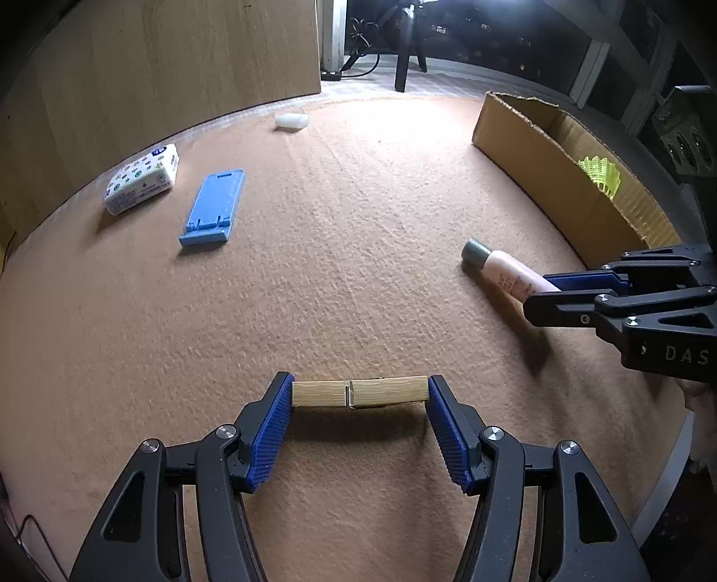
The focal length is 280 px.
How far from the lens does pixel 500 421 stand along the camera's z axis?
0.391 ft

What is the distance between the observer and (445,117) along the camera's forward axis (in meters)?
0.267

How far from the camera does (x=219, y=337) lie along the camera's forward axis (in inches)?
5.24

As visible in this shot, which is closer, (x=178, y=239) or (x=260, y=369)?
(x=260, y=369)

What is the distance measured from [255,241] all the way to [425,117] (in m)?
0.246

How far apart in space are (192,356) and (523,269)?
0.623 ft

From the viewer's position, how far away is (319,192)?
0.608ft

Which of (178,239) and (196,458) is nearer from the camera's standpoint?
(196,458)

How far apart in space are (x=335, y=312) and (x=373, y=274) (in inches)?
1.24

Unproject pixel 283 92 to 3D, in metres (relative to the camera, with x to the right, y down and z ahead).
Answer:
(-0.095, -0.270, 0.272)

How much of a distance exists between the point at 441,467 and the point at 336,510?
0.173 feet

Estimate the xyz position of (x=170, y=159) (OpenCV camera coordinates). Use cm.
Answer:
(-16.7, -12.6, 17.9)

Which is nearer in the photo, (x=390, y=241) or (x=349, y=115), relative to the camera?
(x=390, y=241)

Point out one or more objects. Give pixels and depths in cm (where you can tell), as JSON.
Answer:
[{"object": "wooden panel", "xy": [179, 67]}, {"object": "patterned tissue pack", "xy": [142, 178], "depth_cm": 16.4}, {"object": "wooden clothespin", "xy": [359, 393], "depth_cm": 10.9}, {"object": "tan felt table", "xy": [359, 251], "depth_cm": 16.3}, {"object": "blue phone stand", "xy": [214, 207], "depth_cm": 16.9}]

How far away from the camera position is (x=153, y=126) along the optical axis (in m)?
0.223

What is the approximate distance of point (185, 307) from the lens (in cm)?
14.0

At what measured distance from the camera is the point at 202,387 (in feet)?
0.393

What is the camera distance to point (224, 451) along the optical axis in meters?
0.064
